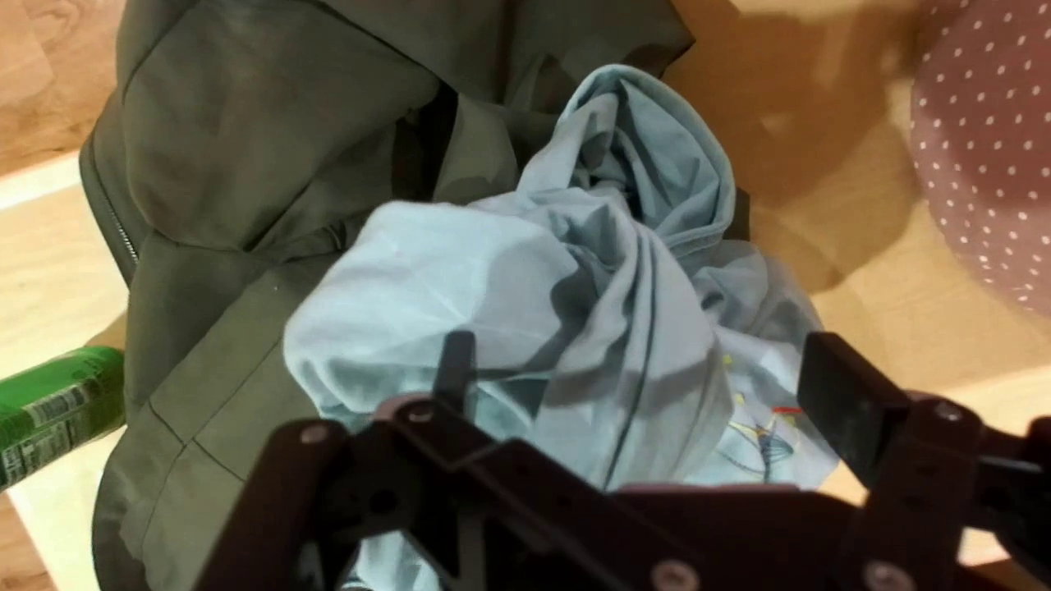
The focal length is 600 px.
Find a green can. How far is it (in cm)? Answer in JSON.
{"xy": [61, 402], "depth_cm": 38.7}
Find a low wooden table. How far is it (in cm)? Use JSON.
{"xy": [887, 337], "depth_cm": 42.9}
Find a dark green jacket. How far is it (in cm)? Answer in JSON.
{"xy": [246, 206], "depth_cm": 28.1}
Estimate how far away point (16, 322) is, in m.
0.457
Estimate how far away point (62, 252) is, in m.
0.444
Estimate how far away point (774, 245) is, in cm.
41.8
